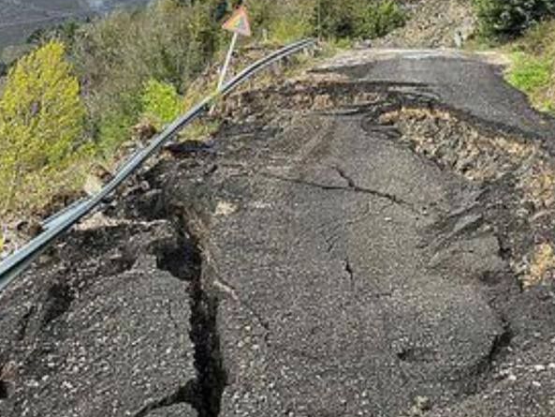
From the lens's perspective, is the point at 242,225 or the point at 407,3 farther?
the point at 407,3

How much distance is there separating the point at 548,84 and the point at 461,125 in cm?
334

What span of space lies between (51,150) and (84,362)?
10403 mm

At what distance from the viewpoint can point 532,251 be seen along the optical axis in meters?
5.36

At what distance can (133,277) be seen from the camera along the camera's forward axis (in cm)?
502

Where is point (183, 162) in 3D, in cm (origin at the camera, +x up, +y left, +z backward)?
(49, 100, -793)

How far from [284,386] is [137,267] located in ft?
6.16

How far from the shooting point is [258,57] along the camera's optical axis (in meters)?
17.8

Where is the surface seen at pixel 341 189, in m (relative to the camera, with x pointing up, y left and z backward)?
(0.18, -0.62, -6.95)

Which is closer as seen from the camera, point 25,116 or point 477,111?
point 477,111

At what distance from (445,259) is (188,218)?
2.38 m

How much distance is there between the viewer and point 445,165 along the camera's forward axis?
25.5 feet

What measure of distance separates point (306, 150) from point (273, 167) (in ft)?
2.58

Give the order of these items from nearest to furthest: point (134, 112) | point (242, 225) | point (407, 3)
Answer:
point (242, 225), point (134, 112), point (407, 3)

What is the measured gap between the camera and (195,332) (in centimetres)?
438

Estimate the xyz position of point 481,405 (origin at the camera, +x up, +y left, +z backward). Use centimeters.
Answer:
(-94, -98, -337)

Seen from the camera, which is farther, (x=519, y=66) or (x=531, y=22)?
(x=531, y=22)

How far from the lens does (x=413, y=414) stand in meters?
3.42

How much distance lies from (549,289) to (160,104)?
1044 centimetres

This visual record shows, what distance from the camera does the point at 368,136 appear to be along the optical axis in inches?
349

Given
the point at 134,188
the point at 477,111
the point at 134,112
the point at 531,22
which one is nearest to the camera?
the point at 134,188

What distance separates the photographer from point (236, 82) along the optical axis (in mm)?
12756

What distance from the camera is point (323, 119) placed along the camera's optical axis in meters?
9.63
